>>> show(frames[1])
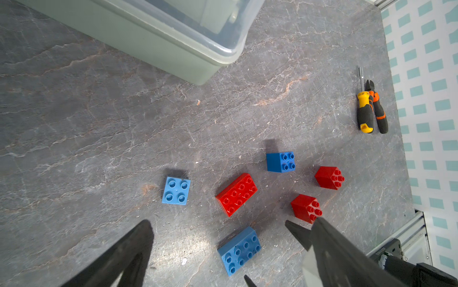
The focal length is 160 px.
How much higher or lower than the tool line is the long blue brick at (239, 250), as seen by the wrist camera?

164 millimeters down

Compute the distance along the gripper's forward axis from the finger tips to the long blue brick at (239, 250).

~84 millimeters

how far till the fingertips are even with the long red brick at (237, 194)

~128 millimeters

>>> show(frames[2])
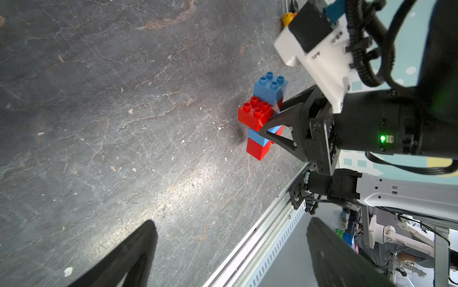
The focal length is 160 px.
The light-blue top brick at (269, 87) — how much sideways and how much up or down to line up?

49 millimeters to the right / 52 millimeters up

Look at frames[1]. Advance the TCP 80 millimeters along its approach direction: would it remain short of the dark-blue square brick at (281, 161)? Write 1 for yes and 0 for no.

1

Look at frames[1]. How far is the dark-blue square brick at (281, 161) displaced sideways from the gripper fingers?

88 millimeters to the right

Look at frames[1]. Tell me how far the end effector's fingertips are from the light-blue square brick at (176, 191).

~142 millimeters

